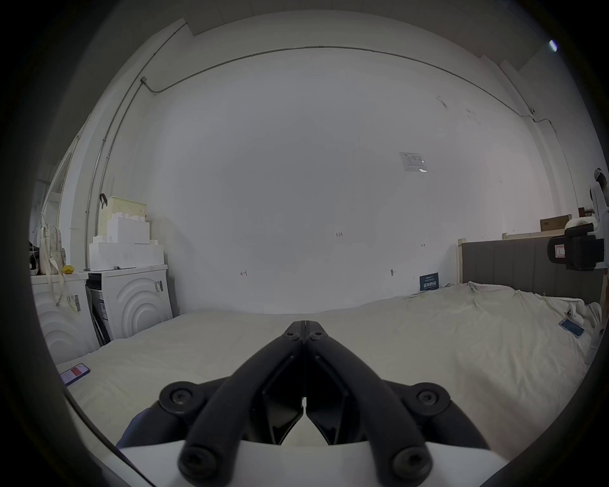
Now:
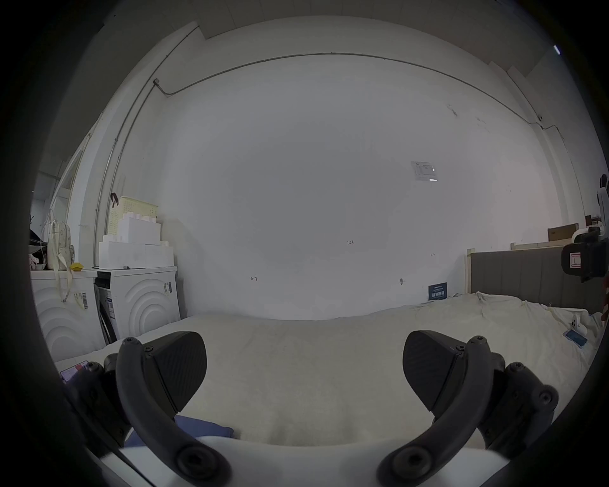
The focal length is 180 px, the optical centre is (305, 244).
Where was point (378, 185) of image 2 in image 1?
[366, 176]
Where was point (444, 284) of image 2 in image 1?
[436, 275]
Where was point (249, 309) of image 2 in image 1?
[240, 305]
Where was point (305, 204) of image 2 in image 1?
[293, 197]
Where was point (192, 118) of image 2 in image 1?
[179, 115]
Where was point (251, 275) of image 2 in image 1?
[241, 270]
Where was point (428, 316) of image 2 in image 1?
[420, 306]
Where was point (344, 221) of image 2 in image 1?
[332, 213]
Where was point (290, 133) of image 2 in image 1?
[276, 126]
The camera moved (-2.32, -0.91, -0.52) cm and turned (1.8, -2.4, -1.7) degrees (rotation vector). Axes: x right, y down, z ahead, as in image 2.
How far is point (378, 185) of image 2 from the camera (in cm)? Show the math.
Match in image 1: (366, 176)
Lens distortion: too large to triangulate
Depth by eye ~ 113.8 cm
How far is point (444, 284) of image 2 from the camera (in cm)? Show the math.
Match in image 1: (436, 275)
Lens distortion: too large to triangulate
Depth by eye ~ 104.3 cm
